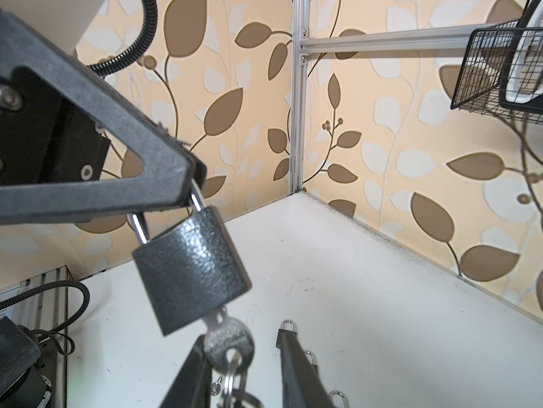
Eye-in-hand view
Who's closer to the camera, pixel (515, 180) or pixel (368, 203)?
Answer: Pixel (515, 180)
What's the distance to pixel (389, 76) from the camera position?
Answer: 598mm
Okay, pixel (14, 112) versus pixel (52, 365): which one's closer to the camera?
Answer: Pixel (14, 112)
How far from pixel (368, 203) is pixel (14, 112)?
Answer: 751mm
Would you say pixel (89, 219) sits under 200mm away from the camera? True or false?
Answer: True
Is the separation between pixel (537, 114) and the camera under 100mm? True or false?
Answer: False
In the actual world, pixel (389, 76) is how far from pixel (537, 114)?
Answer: 315mm
